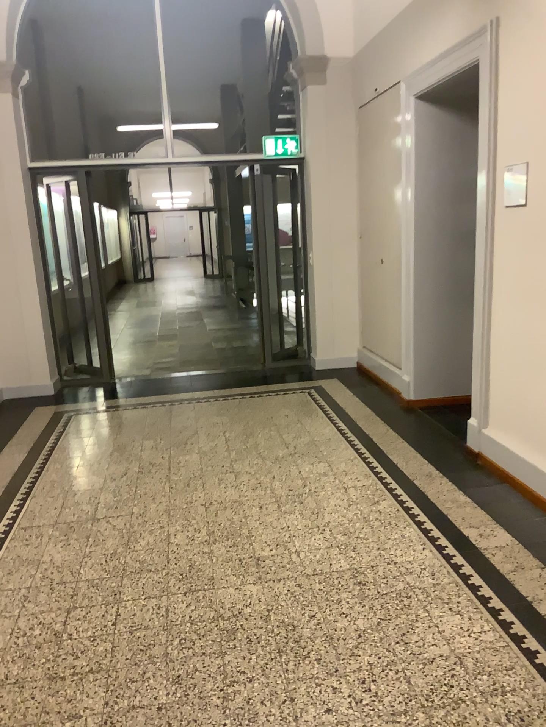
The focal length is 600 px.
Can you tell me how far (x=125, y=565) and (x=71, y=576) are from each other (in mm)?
236

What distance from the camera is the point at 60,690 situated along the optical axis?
2.04 metres

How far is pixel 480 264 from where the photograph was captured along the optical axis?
11.3 ft

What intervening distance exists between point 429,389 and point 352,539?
2.25 metres

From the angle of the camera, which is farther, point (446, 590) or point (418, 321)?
point (418, 321)

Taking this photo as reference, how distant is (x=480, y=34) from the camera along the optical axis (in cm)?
338

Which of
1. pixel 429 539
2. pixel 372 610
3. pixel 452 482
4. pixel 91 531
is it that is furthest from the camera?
pixel 452 482

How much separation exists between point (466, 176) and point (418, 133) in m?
0.54

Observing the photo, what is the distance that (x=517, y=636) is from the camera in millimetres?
2168

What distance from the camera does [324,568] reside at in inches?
105

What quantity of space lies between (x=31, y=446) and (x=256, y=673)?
9.44 feet

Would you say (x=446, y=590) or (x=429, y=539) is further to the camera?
(x=429, y=539)

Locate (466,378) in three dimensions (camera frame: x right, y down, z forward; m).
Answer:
(1.59, 0.18, 4.94)

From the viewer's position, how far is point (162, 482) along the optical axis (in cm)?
365

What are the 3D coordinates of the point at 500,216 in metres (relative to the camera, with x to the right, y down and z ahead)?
(1.23, -0.75, 3.26)

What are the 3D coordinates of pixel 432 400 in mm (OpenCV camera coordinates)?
(1293, 362, 4871)

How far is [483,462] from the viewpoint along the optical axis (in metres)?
3.62

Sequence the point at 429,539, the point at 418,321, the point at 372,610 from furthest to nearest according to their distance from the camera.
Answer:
the point at 418,321
the point at 429,539
the point at 372,610

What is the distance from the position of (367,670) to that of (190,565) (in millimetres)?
983

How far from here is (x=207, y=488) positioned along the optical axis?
3549 mm

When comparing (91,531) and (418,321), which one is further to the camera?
(418,321)

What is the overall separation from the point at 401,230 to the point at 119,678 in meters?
3.65

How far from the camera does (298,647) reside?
2178 millimetres
